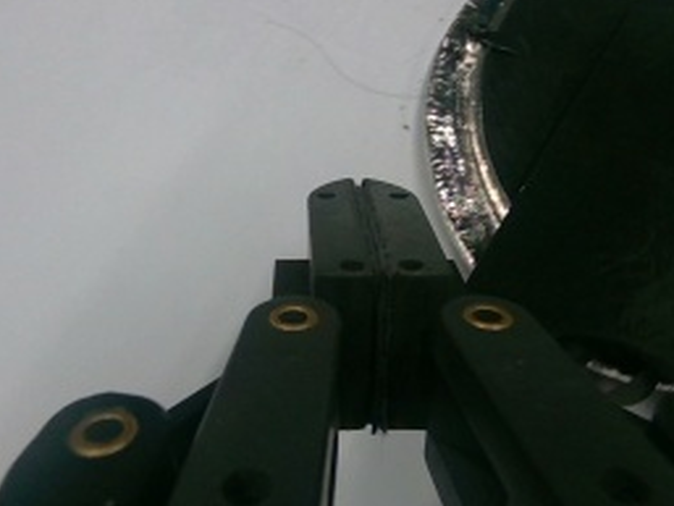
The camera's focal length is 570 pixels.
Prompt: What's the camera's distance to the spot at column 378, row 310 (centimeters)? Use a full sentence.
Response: The spot at column 378, row 310 sits 8.1 cm from the camera.

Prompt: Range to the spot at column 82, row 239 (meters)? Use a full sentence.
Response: From the viewpoint of this photo, the spot at column 82, row 239 is 0.150 m away.

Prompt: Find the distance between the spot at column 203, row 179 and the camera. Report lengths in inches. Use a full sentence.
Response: Seen from the camera, the spot at column 203, row 179 lies at a depth of 6.3 in.

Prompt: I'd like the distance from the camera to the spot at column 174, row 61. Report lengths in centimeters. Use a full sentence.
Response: The spot at column 174, row 61 lies at roughly 18.7 cm from the camera.

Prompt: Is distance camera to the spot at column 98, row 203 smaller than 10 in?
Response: Yes

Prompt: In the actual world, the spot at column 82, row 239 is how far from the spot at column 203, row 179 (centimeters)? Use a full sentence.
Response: The real-world distance between the spot at column 82, row 239 and the spot at column 203, row 179 is approximately 3.6 cm.

